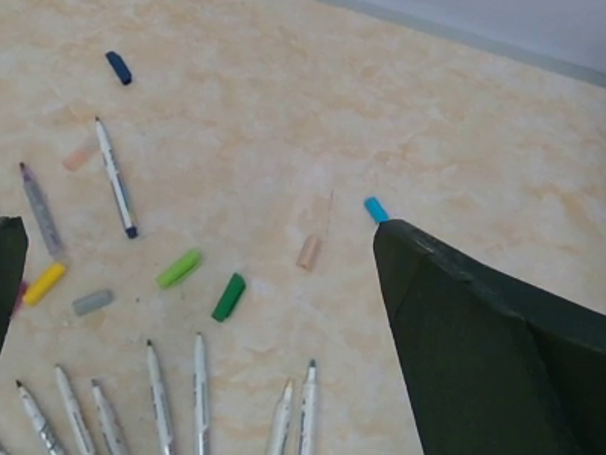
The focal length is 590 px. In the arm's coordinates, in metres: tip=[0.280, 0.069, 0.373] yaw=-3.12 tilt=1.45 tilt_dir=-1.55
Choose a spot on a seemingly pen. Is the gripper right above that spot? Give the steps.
Seemingly pen: pixel (203, 402)
Where the gripper would land: (191, 426)
Error right in the picture ≈ 0.009 m
Error up in the picture ≈ 0.016 m
Picture right, in the arm's axes = (cos(yaw), sin(yaw)) = (cos(-3.12), sin(-3.12)) = (-1.000, -0.022)
Picture up, in the arm's axes = (-sin(yaw), cos(yaw)) = (0.022, -1.000)
Move = error right × picture right + error up × picture up = 0.009 × (-1.000, -0.022) + 0.016 × (0.022, -1.000) = (-0.009, -0.016) m
Goal = tip + move = (0.280, 0.069) + (-0.009, -0.016) = (0.271, 0.053) m
Distance to move = √((-0.009)² + (-0.016)²) = 0.018 m
Lined up (within 0.02 m)? 0.018 < 0.02, so yes
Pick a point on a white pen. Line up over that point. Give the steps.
White pen: pixel (82, 433)
Where the gripper would land: (191, 426)
Error right in the picture ≈ -0.081 m
Error up in the picture ≈ -0.006 m
Picture right, in the arm's axes = (cos(yaw), sin(yaw)) = (cos(-3.12), sin(-3.12)) = (-1.000, -0.022)
Picture up, in the arm's axes = (-sin(yaw), cos(yaw)) = (0.022, -1.000)
Move = error right × picture right + error up × picture up = -0.081 × (-1.000, -0.022) + (-0.006) × (0.022, -1.000) = (0.081, 0.008) m
Goal = tip + move = (0.280, 0.069) + (0.081, 0.008) = (0.361, 0.077) m
Distance to move = √(0.081² + 0.008²) = 0.081 m
Lined up before moving (within 0.02 m)? 0.081 ≥ 0.02, so no
